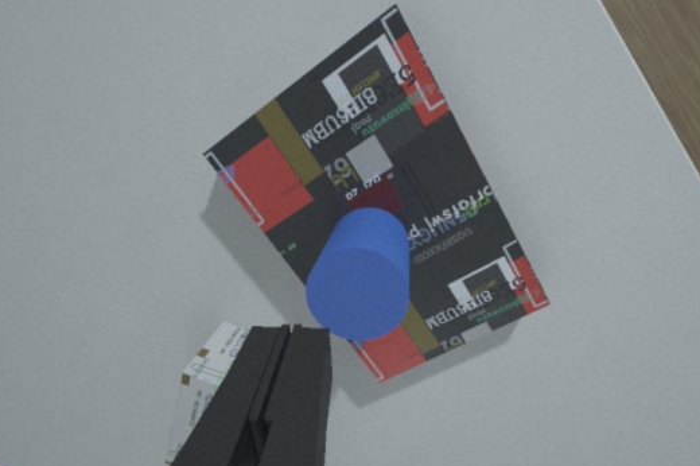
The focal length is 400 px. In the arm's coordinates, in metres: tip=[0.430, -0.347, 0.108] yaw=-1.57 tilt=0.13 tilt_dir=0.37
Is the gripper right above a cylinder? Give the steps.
Cylinder: at (361, 276)
Where the gripper would land: (361, 199)
Gap right in the image ≈ 0.008 m
Gap up in the image ≈ -0.019 m
Image right, in the arm's axes = (cos(yaw), sin(yaw)) = (cos(-1.57), sin(-1.57)) = (0.001, -1.000)
Image up, in the arm's axes = (-sin(yaw), cos(yaw)) = (1.000, 0.001)
Move = gap right × image right + gap up × image up = 0.008 × (0.001, -1.000) + (-0.019) × (1.000, 0.001) = (-0.019, -0.008) m
New position = tip + move = (0.430, -0.347) + (-0.019, -0.008) = (0.411, -0.355) m
Distance to move = √((-0.019)² + (-0.008)²) = 0.021 m
Lined up (within 0.02 m)? 0.021 ≥ 0.02, so no
